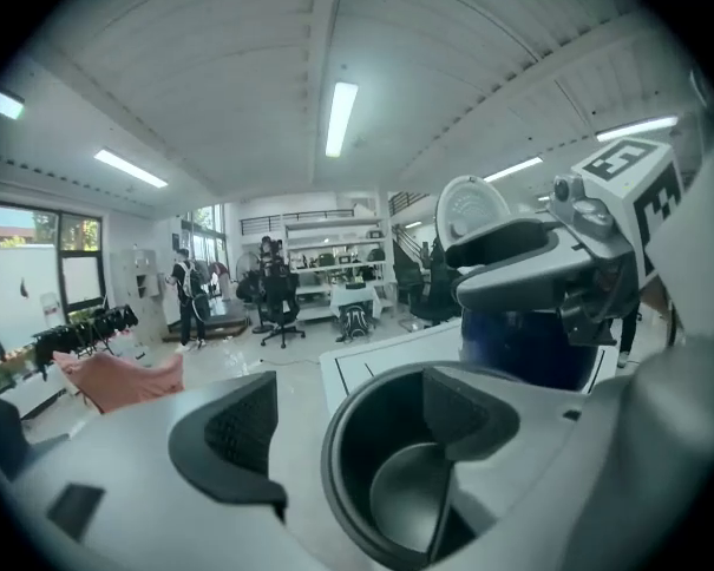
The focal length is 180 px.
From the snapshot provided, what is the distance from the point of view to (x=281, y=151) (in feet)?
7.29

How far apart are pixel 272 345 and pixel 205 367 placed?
0.99m

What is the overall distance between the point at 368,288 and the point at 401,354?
87.75 inches

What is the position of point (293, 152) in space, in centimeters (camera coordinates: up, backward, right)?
(206.2, -230.7, -98.0)

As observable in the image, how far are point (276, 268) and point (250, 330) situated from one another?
1.67 m

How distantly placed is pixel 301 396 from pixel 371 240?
9.349 ft

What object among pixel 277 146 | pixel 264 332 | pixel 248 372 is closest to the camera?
pixel 248 372

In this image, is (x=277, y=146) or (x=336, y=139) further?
(x=277, y=146)

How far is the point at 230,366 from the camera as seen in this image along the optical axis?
187.8 cm

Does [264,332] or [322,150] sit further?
[264,332]

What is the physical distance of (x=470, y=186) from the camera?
1.268 feet

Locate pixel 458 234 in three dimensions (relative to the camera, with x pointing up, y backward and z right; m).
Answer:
(0.123, -0.387, 0.243)

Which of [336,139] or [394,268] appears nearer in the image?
[336,139]

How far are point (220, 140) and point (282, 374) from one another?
308.9cm

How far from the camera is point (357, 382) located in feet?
1.39

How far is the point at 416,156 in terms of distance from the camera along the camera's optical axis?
285.9cm

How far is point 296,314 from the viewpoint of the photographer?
2.57m

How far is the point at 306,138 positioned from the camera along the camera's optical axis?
203.1 cm

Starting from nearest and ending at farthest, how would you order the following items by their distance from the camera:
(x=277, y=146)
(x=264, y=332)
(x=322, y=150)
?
(x=277, y=146), (x=322, y=150), (x=264, y=332)

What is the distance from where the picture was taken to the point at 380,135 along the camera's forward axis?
7.274 ft

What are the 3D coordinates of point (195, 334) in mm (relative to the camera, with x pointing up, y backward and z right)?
(-974, -2757, -3211)

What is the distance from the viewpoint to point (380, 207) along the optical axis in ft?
12.54

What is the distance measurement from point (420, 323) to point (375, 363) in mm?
2486
